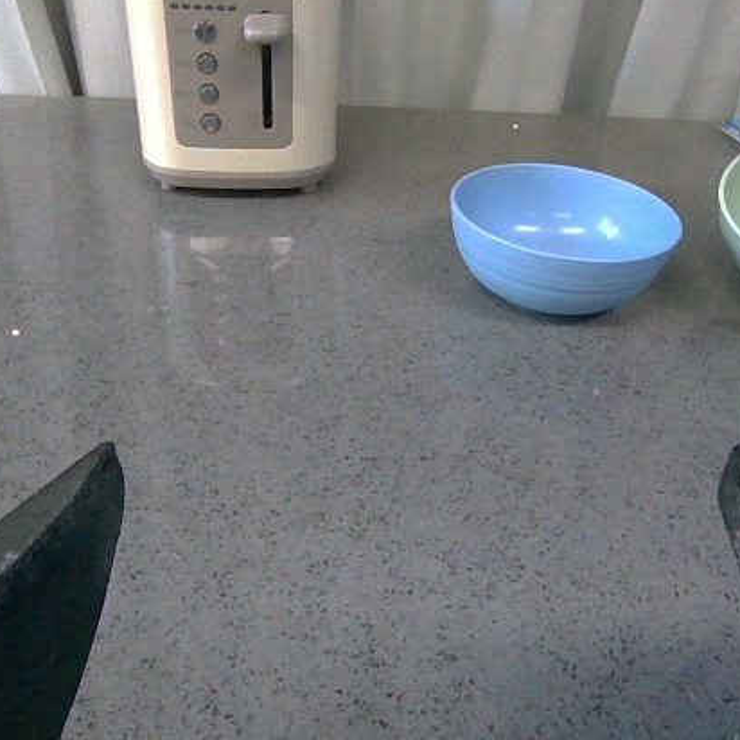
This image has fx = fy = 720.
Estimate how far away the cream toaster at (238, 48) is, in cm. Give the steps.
Real size ≈ 14.5 cm
Opposite edges: (130, 48), (338, 48)
Size in pixels = 338 - 130 = 208 px
Depth = focal length × real size / size in pixels = 720 × 14.5 / 208 = 50.2 cm
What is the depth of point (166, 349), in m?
0.39
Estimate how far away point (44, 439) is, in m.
0.33
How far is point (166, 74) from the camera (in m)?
0.50
